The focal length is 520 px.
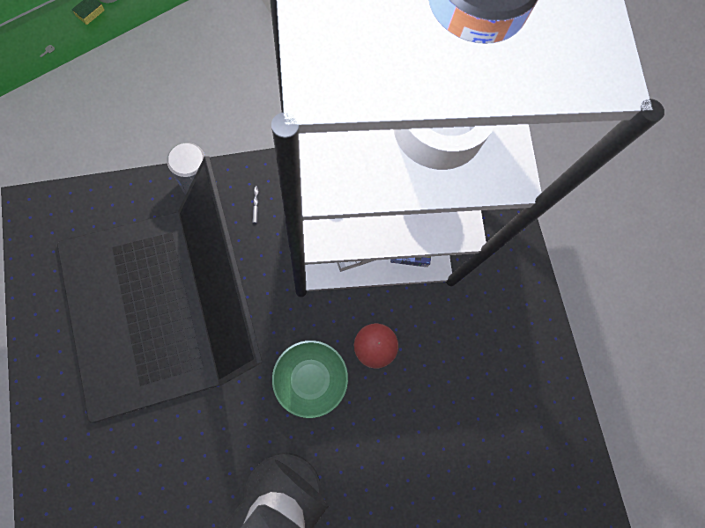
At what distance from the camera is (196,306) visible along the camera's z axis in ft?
3.12

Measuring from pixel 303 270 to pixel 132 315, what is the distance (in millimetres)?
362

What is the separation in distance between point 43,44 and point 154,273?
1361 millimetres

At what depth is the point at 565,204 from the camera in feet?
5.98

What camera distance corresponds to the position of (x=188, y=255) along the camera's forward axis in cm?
97.3

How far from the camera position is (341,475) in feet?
2.97

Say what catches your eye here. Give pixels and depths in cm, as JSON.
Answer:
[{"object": "bowl", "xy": [309, 379], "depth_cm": 94.0}]

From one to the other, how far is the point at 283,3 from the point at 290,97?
0.276ft

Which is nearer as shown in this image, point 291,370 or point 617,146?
point 617,146

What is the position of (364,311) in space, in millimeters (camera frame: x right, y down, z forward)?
(23, 90, 984)

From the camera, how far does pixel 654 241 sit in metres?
1.81

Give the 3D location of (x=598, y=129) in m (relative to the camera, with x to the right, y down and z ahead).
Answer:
(0.910, -0.497, 1.911)

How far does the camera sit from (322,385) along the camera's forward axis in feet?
3.08

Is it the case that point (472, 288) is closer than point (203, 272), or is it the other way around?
point (203, 272)

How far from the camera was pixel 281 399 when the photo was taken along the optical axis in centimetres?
90.2

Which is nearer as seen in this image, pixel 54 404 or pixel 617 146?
pixel 617 146

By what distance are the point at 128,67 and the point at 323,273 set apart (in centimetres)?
133.2

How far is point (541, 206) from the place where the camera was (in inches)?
23.57
